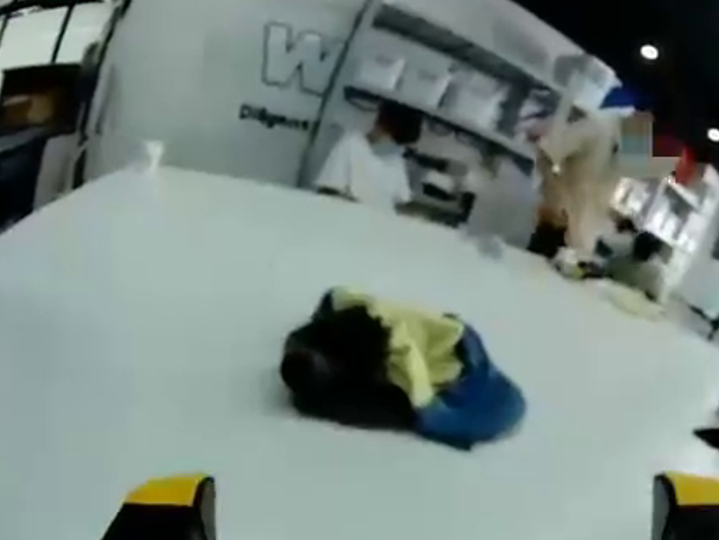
the point at [598, 291] depth from viewpoint = 45.0 inches.
the point at [246, 117] to the point at [470, 521] straight line = 108.7 inches.
the point at [326, 100] depth value = 100.8 inches.
shallower of the point at [378, 471] and the point at [246, 117] = The point at [378, 471].
the point at [479, 351] to the point at [326, 100] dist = 102.4 inches.
